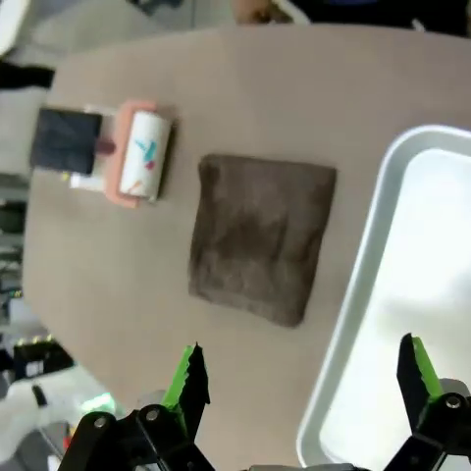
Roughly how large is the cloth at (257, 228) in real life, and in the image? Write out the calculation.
Physical span ≈ 15.7 cm
Opposite edges: (243, 309), (269, 160)
Apparent span = √((269 - 243)² + (309 - 160)²) = 151 px
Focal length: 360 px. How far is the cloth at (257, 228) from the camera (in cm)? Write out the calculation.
Distance from the camera = focal length · physical span / apparent span = 360 · 15.7 / 151 = 37.4 cm
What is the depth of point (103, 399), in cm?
76.5
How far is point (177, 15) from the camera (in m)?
1.512
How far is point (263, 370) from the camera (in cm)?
37.8
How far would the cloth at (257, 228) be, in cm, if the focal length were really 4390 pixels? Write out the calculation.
Distance from the camera = focal length · physical span / apparent span = 4390 · 15.7 / 151 = 456.4 cm
